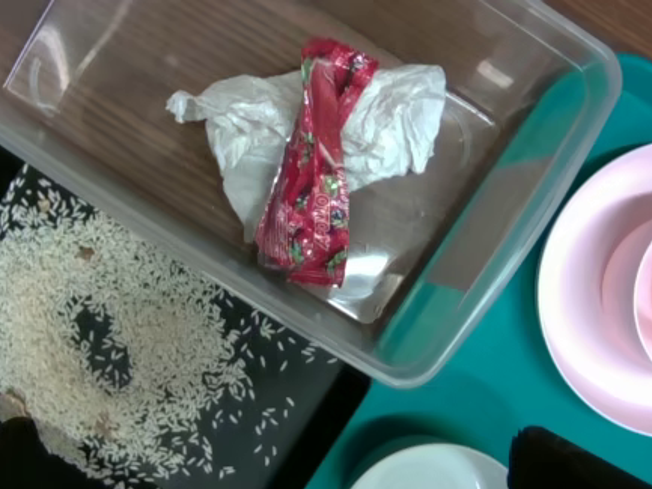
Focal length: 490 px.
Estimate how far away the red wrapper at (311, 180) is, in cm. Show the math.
Real size ~ 13.3 cm
Endpoints: (295, 282), (334, 41)
Apparent size = sqrt((334 - 295)**2 + (282 - 41)**2) = 244 px
Depth = focal length * real size / apparent size = 490 * 13.3 / 244 = 26.7 cm
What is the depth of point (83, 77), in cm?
31.6
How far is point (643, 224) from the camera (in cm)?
31.2
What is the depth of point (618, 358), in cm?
31.4
